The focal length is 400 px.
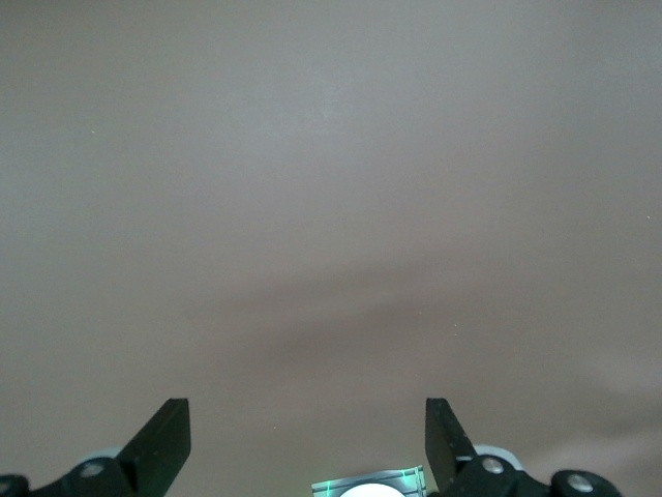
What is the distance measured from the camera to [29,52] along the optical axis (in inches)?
21.72

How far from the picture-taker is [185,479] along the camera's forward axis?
26.99 inches

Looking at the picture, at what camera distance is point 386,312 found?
2.090ft

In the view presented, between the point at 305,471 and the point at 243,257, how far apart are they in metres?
0.388

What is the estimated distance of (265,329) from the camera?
0.637 metres

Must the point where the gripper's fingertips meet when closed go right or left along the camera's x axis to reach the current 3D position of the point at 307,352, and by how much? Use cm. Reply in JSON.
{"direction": "left", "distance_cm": 3.2}

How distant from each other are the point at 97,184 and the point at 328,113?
0.355m

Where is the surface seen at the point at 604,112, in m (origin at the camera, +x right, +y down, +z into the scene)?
(0.400, -0.208, 0.587)

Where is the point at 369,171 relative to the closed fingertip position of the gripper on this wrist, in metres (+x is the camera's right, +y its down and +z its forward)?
(0.063, -0.183, 0.430)

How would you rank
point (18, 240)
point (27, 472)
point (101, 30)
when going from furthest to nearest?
point (27, 472), point (18, 240), point (101, 30)

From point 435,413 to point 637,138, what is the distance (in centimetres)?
66.4

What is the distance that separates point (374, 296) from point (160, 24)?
1.629 feet

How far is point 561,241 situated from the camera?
24.52 inches

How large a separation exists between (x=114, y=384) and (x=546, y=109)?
0.797m

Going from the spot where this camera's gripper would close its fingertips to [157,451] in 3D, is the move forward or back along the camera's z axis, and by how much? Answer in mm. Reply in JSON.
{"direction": "back", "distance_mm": 42}

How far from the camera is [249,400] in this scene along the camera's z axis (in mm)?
660

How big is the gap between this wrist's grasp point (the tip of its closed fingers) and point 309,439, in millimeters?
572

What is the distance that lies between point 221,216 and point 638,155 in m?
0.636

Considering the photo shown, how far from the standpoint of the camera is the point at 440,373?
66.0 cm

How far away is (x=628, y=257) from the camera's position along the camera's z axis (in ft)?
2.068

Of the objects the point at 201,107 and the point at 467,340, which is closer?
the point at 201,107

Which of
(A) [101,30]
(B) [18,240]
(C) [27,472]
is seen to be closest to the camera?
(A) [101,30]

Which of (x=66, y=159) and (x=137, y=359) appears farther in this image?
(x=137, y=359)

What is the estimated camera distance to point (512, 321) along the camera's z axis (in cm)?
64.6

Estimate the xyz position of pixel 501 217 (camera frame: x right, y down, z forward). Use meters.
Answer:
(0.256, -0.054, 0.613)

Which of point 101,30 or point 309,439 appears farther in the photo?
point 309,439

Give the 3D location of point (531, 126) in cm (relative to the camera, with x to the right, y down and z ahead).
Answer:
(29.1, -18.6, 58.8)
